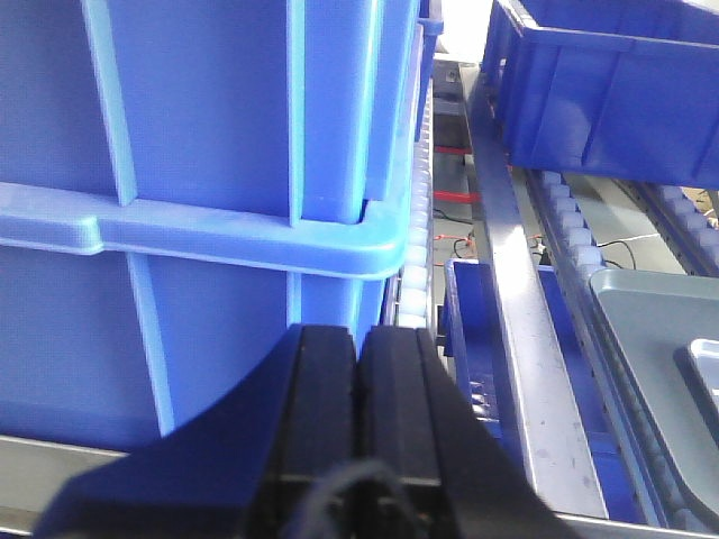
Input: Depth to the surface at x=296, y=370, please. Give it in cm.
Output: 9.7cm
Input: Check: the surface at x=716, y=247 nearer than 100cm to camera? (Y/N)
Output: Y
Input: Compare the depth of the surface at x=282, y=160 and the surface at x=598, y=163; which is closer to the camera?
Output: the surface at x=282, y=160
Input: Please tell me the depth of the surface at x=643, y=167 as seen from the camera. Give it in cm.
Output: 67.6cm
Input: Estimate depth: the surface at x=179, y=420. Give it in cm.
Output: 30.1cm
